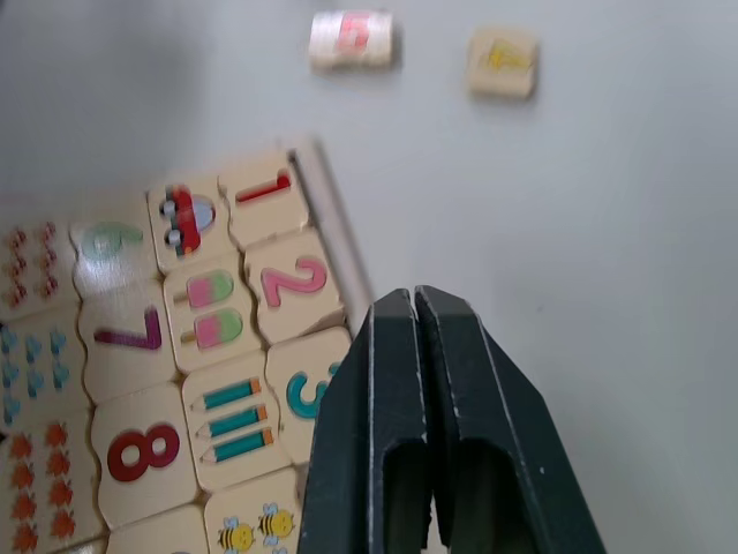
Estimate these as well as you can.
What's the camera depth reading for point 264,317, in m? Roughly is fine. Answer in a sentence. I'd say 0.15 metres.
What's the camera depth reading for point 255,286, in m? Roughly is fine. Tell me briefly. Close to 0.15 metres.
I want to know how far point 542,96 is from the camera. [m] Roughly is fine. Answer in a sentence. It's roughly 0.19 metres from the lens.
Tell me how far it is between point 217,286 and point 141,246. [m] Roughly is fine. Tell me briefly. approx 0.03 metres
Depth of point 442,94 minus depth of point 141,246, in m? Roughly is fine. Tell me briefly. 0.03 metres behind.
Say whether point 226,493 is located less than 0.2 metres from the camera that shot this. yes
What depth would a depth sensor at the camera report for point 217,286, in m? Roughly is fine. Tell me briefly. Roughly 0.15 metres from the viewpoint.
